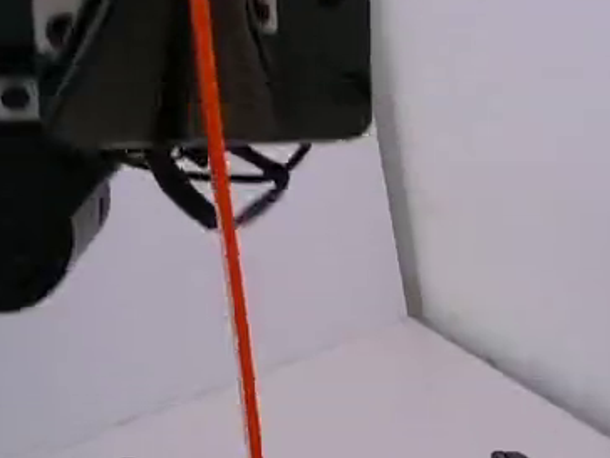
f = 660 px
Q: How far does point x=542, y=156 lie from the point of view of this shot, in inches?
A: Roughly 26.4 in.
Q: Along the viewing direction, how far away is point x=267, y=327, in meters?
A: It's 0.914 m away.
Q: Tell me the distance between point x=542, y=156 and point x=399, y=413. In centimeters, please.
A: The distance is about 33.0 cm.
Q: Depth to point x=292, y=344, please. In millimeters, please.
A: 934 mm or so.
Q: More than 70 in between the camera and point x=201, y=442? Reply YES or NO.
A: NO
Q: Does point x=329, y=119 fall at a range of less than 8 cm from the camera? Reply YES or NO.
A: NO
